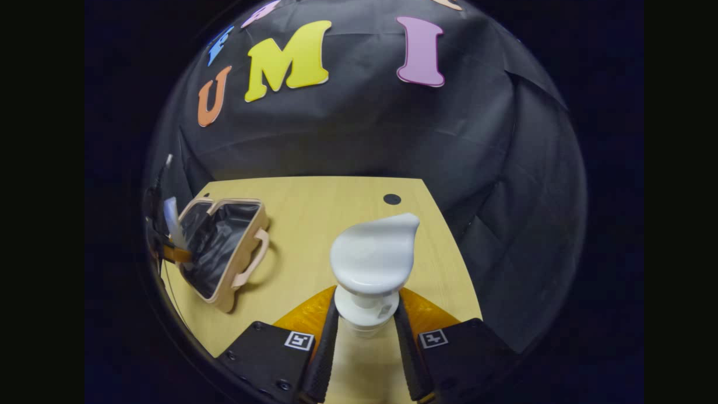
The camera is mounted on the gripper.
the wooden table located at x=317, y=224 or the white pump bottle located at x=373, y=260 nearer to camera The white pump bottle
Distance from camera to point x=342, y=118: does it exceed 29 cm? Yes
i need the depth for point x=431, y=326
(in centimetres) 7.5 cm
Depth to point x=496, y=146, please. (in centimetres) 60.7 cm
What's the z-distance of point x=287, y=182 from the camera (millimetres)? 662 mm
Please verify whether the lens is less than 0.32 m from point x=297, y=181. No
